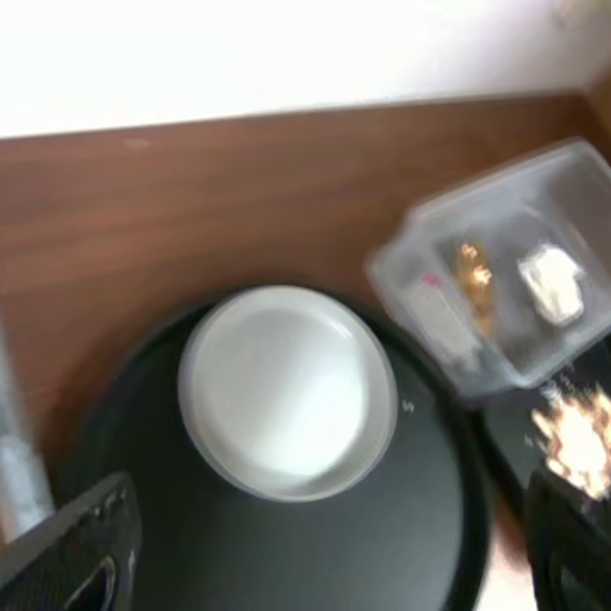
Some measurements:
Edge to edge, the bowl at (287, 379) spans 19.4 centimeters.
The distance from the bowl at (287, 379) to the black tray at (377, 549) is 16.1 centimeters.
